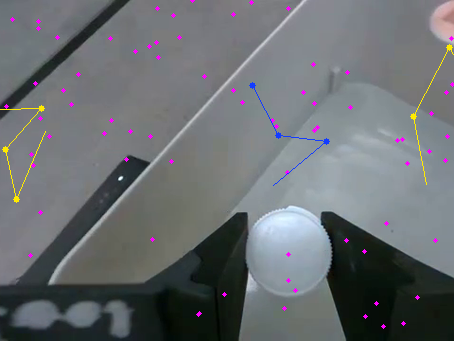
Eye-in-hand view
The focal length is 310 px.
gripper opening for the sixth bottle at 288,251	2.5 cm
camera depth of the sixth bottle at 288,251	8.8 cm
